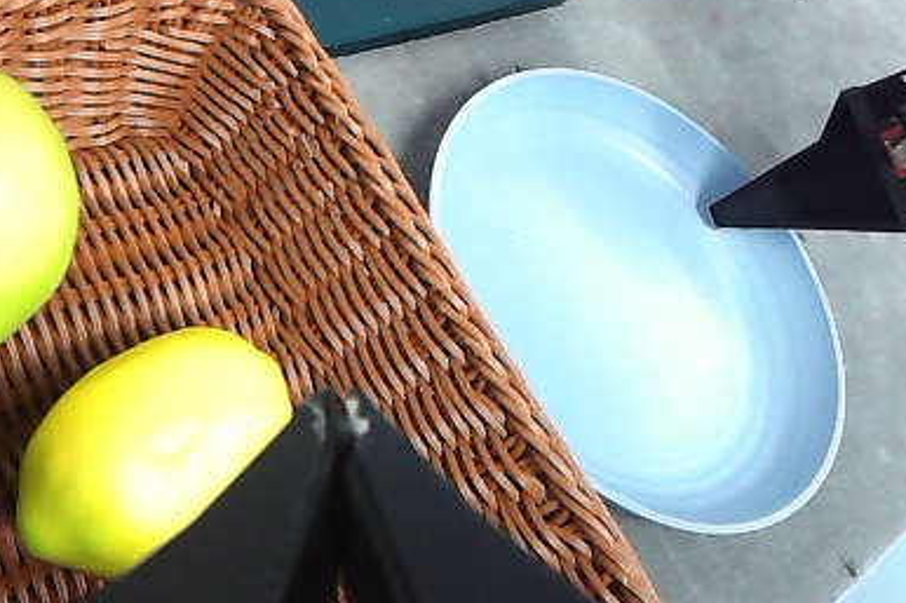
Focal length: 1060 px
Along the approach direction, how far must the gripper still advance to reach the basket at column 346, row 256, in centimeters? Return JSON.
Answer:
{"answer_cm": 20.1}
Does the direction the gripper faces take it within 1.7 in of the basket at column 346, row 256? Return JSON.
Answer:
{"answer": false}
